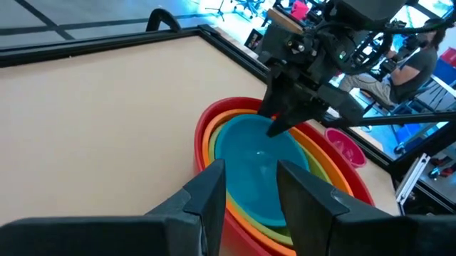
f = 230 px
**Question:** How far are the pincers' tips from the red bowl at (247, 245), in cm?
**Answer:** Approx. 11.5 centimetres.

